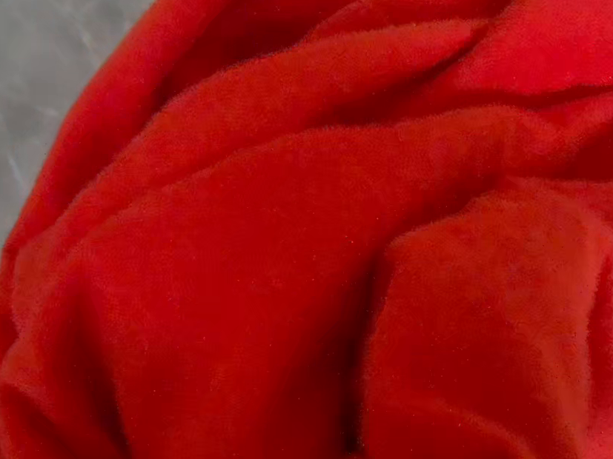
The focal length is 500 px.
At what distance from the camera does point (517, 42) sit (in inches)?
3.66

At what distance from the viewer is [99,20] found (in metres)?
0.120

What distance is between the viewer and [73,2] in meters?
0.118

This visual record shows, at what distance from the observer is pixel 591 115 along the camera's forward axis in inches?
3.76

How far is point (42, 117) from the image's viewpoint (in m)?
0.115
